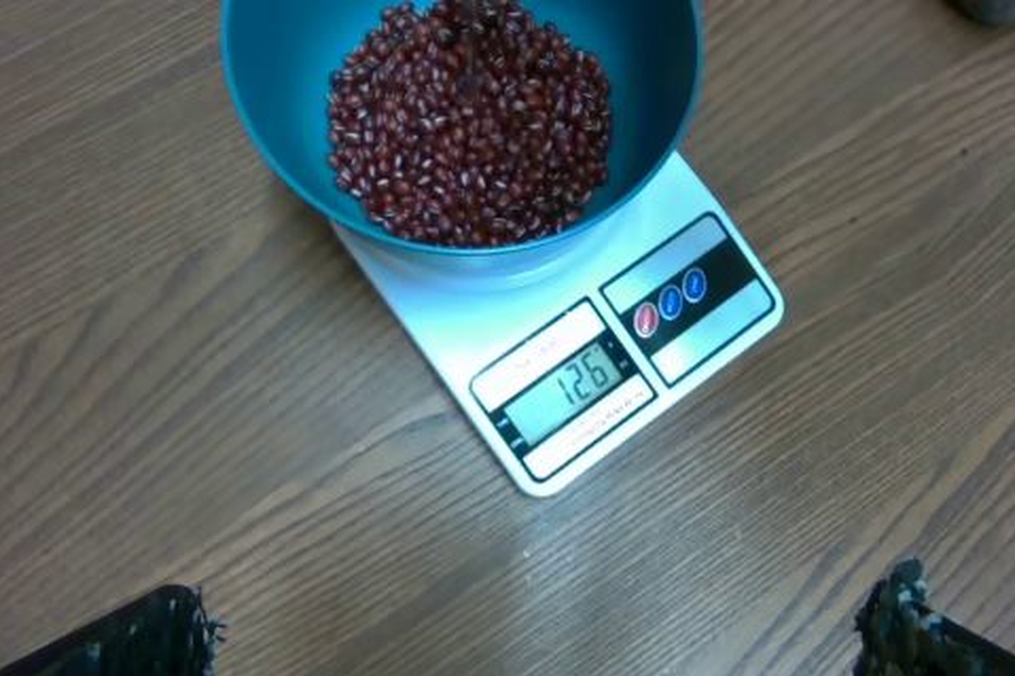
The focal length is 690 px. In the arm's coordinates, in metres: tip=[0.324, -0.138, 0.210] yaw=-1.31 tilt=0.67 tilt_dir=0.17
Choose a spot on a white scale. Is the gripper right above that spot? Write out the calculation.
White scale: pixel (571, 338)
Where the gripper would land: (503, 559)
Gap right in the picture ≈ 0.028 m
Gap up in the picture ≈ 0.096 m
Picture right, in the arm's axes = (cos(yaw), sin(yaw)) = (cos(-1.31), sin(-1.31)) = (0.258, -0.966)
Picture up, in the arm's axes = (-sin(yaw), cos(yaw)) = (0.966, 0.258)
Move = gap right * picture right + gap up * picture up = 0.028 * (0.258, -0.966) + 0.096 * (0.966, 0.258) = (0.100, -0.002) m
Target = tip + move = (0.324, -0.138) + (0.100, -0.002) = (0.424, -0.140) m
Distance to move = sqrt(0.100^2 + (-0.002)^2) = 0.100 m
Lined up (within 0.02 m)? 0.100 >= 0.02, so no
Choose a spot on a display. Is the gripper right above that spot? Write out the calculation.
Display: pixel (575, 384)
Where the gripper would land: (503, 559)
Gap right in the picture ≈ 0.030 m
Gap up in the picture ≈ 0.076 m
Picture right, in the arm's axes = (cos(yaw), sin(yaw)) = (cos(-1.31), sin(-1.31)) = (0.258, -0.966)
Picture up, in the arm's axes = (-sin(yaw), cos(yaw)) = (0.966, 0.258)
Move = gap right * picture right + gap up * picture up = 0.030 * (0.258, -0.966) + 0.076 * (0.966, 0.258) = (0.081, -0.009) m
Target = tip + move = (0.324, -0.138) + (0.081, -0.009) = (0.405, -0.147) m
Distance to move = sqrt(0.081^2 + (-0.009)^2) = 0.081 m
Lined up (within 0.02 m)? 0.081 >= 0.02, so no
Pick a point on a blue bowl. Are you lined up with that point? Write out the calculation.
Blue bowl: pixel (289, 39)
Where the gripper would land: (503, 559)
Gap right in the picture ≈ -0.089 m
Gap up in the picture ≈ 0.194 m
Picture right, in the arm's axes = (cos(yaw), sin(yaw)) = (cos(-1.31), sin(-1.31)) = (0.258, -0.966)
Picture up, in the arm's axes = (-sin(yaw), cos(yaw)) = (0.966, 0.258)
Move = gap right * picture right + gap up * picture up = -0.089 * (0.258, -0.966) + 0.194 * (0.966, 0.258) = (0.164, 0.136) m
Target = tip + move = (0.324, -0.138) + (0.164, 0.136) = (0.488, -0.002) m
Distance to move = sqrt(0.164^2 + 0.136^2) = 0.213 m
Lined up (within 0.02 m)? 0.213 >= 0.02, so no
